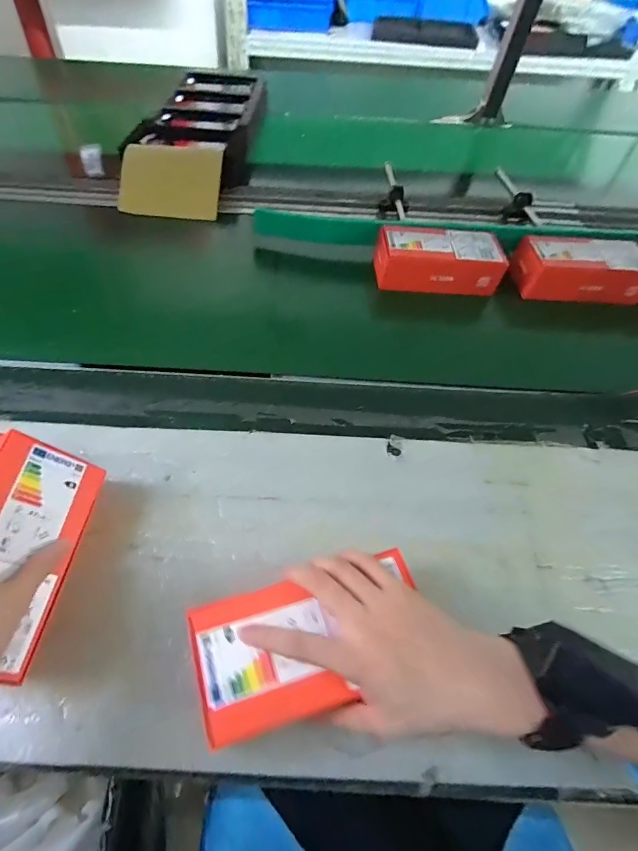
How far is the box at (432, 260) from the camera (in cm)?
65.4
